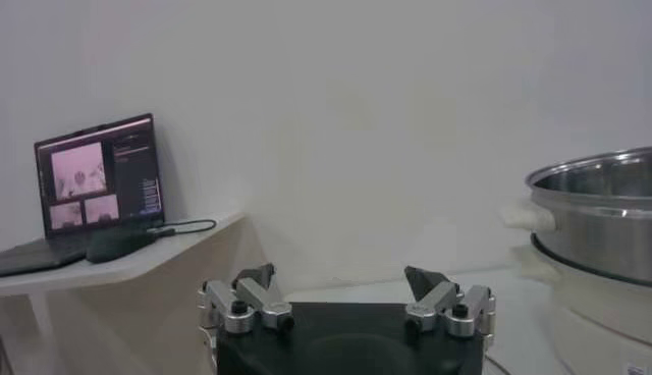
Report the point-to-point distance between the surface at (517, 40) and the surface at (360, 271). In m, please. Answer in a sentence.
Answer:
It's about 0.554 metres.
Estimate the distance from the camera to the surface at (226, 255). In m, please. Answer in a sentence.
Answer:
The surface at (226, 255) sits about 0.809 metres away.
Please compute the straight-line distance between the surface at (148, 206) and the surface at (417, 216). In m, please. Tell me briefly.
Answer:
Roughly 0.619 metres in a straight line.
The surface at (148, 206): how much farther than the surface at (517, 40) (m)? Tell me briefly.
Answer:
0.169 metres behind.
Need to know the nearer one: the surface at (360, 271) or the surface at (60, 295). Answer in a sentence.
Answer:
Pretty sure it's the surface at (360, 271).
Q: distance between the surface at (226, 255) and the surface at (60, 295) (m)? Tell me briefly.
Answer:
Best guess: 0.545 metres.
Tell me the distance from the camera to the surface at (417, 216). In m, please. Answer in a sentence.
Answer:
I'd say 0.702 metres.
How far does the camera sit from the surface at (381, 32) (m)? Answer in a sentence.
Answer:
It's about 0.673 metres away.
